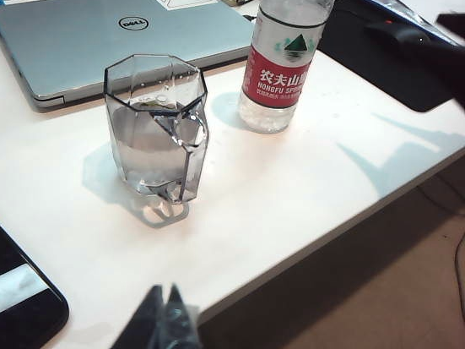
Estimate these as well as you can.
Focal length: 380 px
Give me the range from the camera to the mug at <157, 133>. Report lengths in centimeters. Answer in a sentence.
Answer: Measured from the camera, the mug at <157, 133> is 27.7 cm away.
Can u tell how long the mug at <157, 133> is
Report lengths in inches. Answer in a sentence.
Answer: The longest side of the mug at <157, 133> is approximately 5.2 in.
